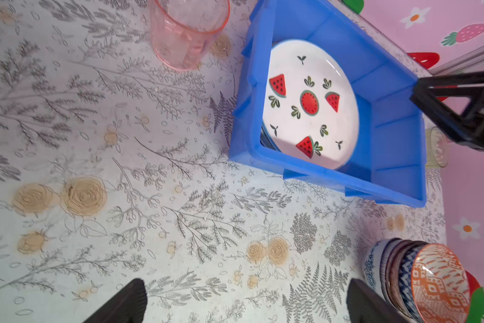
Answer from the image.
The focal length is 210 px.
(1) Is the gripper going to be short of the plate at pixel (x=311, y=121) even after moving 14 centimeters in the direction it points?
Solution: yep
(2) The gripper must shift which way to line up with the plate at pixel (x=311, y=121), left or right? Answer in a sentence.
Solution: From the hand's current position, the plate at pixel (x=311, y=121) is to the right.
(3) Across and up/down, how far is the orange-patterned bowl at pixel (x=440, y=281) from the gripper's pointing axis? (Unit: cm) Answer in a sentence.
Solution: Aligning the claw with the orange-patterned bowl at pixel (x=440, y=281) in the gripper's frame takes 33.0 centimeters to the right and 22.8 centimeters down.
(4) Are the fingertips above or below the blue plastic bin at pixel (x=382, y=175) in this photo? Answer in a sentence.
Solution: The fingertips appear below the blue plastic bin at pixel (x=382, y=175) in the photo.
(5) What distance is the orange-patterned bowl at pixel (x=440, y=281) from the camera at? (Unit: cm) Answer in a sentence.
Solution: In camera coordinates, the orange-patterned bowl has a depth of 35.5 centimeters.
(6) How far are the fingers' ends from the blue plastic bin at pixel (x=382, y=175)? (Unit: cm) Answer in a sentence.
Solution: The blue plastic bin is located 44.2 centimeters from the end effector's fingertips.
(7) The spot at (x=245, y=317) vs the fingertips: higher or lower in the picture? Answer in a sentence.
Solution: In the picture, the spot at (x=245, y=317) appears lower than the fingertips.
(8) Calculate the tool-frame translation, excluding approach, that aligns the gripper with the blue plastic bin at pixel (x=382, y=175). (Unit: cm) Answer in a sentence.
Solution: The in-plane displacement from the gripper axis to the blue plastic bin at pixel (x=382, y=175) amounts to 28.4 centimeters to the right and 11.5 centimeters down.
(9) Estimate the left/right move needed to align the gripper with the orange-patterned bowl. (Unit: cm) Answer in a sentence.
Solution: The sideways correction needed to align the end effector with the orange-patterned bowl is 33.0 centimeters to the right.
